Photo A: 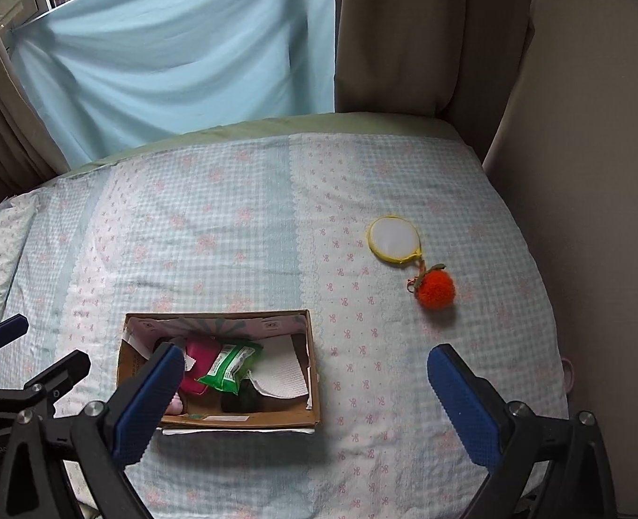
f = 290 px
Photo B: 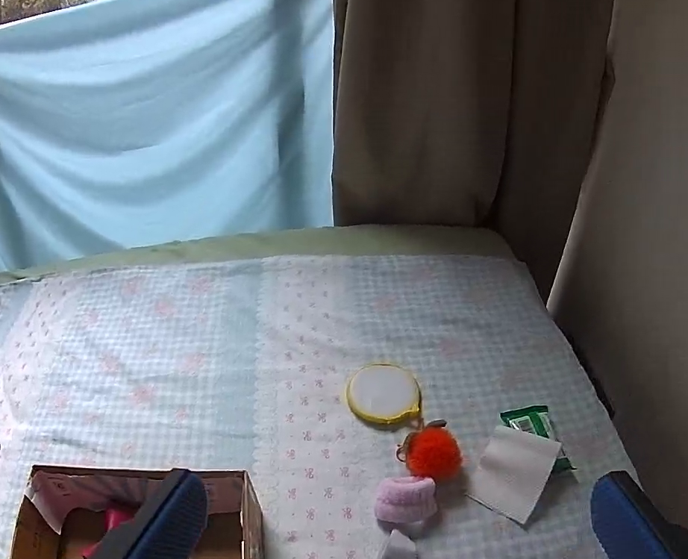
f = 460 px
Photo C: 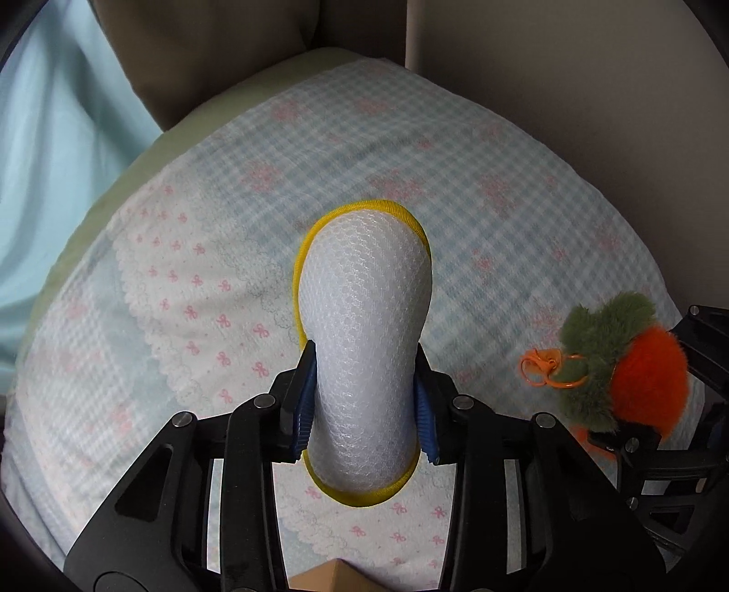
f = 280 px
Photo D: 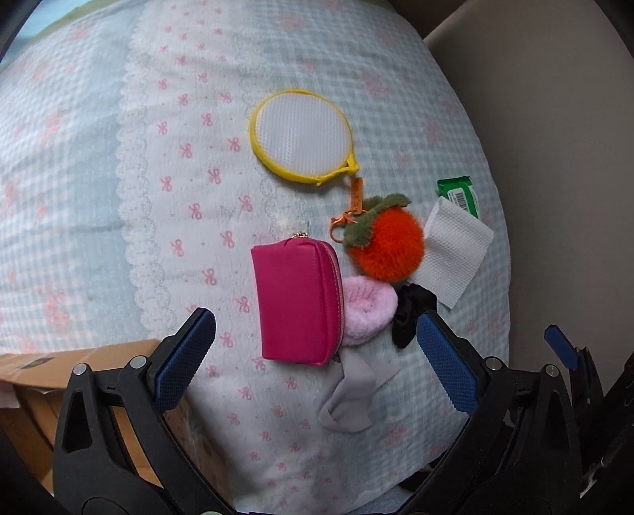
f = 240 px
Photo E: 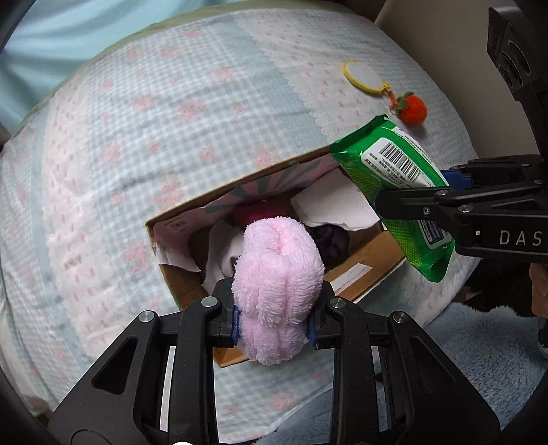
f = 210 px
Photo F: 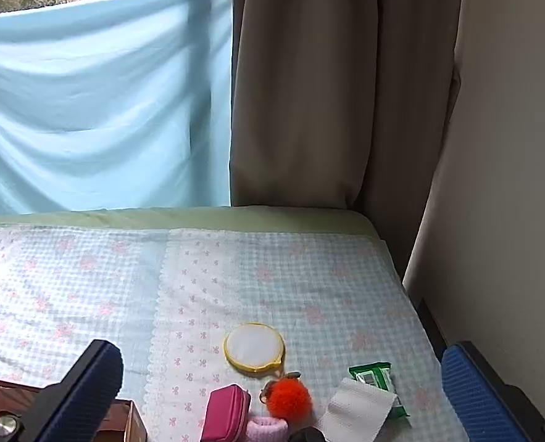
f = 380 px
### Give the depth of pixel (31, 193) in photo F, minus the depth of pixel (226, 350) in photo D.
39.2 inches.

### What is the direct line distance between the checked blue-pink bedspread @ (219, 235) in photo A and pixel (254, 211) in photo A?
Roughly 3.8 inches.

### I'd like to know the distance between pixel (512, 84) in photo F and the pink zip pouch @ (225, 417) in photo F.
Roughly 31.4 inches.

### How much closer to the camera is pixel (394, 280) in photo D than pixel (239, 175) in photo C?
3.4 inches.

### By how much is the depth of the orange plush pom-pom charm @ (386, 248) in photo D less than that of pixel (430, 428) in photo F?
12.5 inches.

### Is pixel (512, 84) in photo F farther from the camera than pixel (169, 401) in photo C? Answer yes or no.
Yes.

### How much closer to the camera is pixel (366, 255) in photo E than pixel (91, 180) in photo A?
17.3 inches.

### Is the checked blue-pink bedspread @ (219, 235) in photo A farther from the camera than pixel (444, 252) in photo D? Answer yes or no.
Yes.

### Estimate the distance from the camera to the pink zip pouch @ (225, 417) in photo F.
Roughly 19.5 inches.

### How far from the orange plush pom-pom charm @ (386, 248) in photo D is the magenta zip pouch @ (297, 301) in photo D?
Roughly 3.4 inches.

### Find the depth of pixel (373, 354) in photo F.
Roughly 25.7 inches.

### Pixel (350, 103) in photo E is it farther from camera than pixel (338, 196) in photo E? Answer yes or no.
Yes.

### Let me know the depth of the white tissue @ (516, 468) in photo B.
Roughly 20.7 inches.

